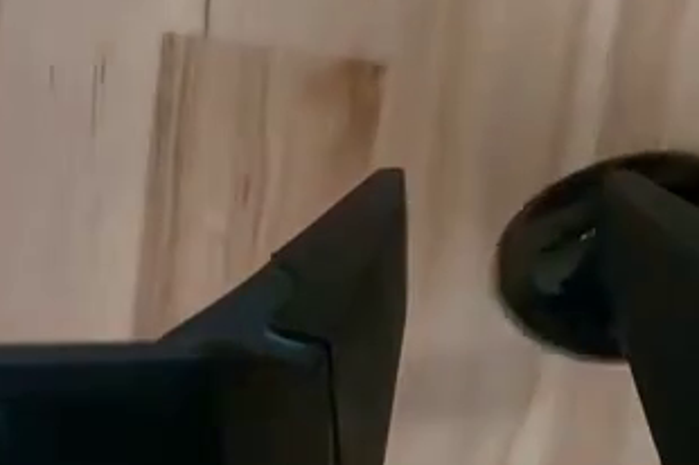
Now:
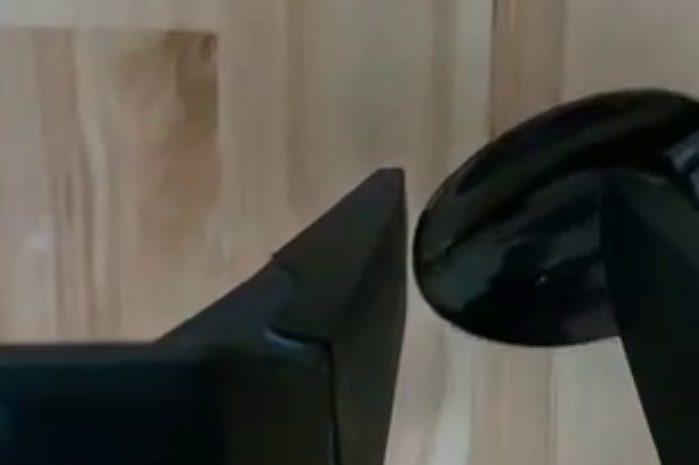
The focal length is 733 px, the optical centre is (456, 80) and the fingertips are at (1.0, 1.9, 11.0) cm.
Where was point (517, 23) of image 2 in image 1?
[626, 91]
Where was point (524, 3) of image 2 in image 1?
[634, 75]
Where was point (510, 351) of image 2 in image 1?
[588, 361]
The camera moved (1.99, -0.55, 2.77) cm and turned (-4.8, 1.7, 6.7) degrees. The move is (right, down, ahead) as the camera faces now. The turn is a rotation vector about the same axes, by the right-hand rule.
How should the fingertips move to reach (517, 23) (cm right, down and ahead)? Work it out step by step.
Match in image 1: (626, 91)
Lens distortion: small
Corrected for the turn = (626, 91) rotated by (4.8, -1.7, -6.7) degrees = (600, 11)
Parallax in x = 600 − 517 = 83 px
Pixels from centre = 600 − 456 = 144 px
Depth = (focal length × move right − pixels from centre × move ahead) ÷ parallax = (733 × 1.99 − 144 × 2.77) ÷ 83 = (1458.67 − 398.88) ÷ 83 = 1059.79 ÷ 83 = 12.8 cm
Right of the camera = (x − centre x) × depth ÷ focal length = (517 − 456) × 12.8 ÷ 733 = 1.1 cm
Down from the camera = (y − centre y) × depth ÷ focal length = (23 − 80) × 12.8 ÷ 733 = -1.0 cm
From the fingertips = (right, down, depth) − fingertips = (1.1, -1.0, 12.8) − (1.0, 1.9, 11.0) = (0.1, -2.9, 1.8) cm
Between the fingers? no
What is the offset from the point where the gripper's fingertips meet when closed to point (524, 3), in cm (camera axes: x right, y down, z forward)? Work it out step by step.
Match in image 1: (634, 75)
Lens distortion: small
Corrected for the turn = (634, 75) rotated by (4.8, -1.7, -6.7) degrees = (607, -6)
Parallax in x = 607 − 524 = 83 px
Pixels from centre = 607 − 456 = 151 px
Depth = (focal length × move right − pixels from centre × move ahead) ÷ parallax = (733 × 1.99 − 151 × 2.77) ÷ 83 = (1458.67 − 418.27) ÷ 83 = 1040.4 ÷ 83 = 12.5 cm
Right of the camera = (x − centre x) × depth ÷ focal length = (524 − 456) × 12.5 ÷ 733 = 1.2 cm
Down from the camera = (y − centre y) × depth ÷ focal length = (3 − 80) × 12.5 ÷ 733 = -1.3 cm
From the fingertips = (right, down, depth) − fingertips = (1.2, -1.3, 12.5) − (1.0, 1.9, 11.0) = (0.2, -3.2, 1.5) cm
Between the fingers? no
